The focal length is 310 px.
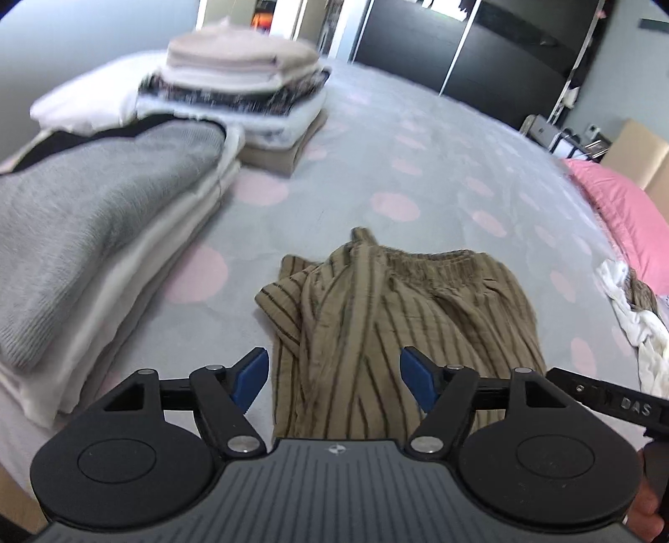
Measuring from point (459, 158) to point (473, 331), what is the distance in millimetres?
563

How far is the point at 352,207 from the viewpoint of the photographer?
38.9 centimetres

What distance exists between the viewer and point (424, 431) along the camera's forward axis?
6.4 centimetres

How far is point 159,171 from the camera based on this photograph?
18.9 centimetres

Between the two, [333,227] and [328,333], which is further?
[333,227]

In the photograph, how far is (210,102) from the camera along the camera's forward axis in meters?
0.332

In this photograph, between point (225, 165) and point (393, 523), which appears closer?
point (393, 523)

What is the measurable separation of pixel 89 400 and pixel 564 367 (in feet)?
1.613

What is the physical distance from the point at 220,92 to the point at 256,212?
0.574 feet

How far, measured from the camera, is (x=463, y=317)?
237mm

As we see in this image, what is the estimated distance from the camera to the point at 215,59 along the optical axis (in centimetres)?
28.8

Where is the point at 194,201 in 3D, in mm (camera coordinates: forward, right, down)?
(239, -121, -66)

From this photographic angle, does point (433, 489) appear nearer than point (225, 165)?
Yes

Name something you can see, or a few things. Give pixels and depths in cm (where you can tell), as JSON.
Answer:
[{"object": "pink pillow", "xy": [619, 209]}, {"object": "grey knit", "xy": [84, 234], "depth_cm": 13.1}]

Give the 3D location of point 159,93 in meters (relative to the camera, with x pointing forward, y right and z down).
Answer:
(0.306, -0.234, -0.244)

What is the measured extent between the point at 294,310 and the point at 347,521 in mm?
203

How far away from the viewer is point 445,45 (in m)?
1.667

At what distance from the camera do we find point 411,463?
5.4 centimetres
